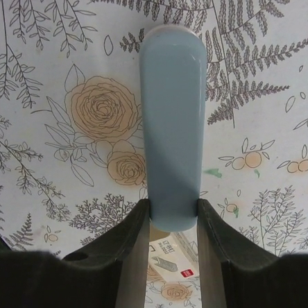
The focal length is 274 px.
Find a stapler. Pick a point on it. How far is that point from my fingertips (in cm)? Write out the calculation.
Where the fingertips would meet: pixel (174, 204), depth ≈ 14.9 cm
Stapler: pixel (171, 118), depth ≈ 12.0 cm
Ahead = object depth - fingertip depth = 12.0 - 14.9 = -2.9 cm
Right of the fingertips ≈ -0.1 cm
Down from the fingertips ≈ -4.2 cm
Distance = sqrt(ahead^2 + right^2 + down^2) = sqrt((-2.9)^2 + (-0.1)^2 + (-4.2)^2) = 5.1 cm
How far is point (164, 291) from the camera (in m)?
0.258
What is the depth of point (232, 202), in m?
0.199
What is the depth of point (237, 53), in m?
0.141
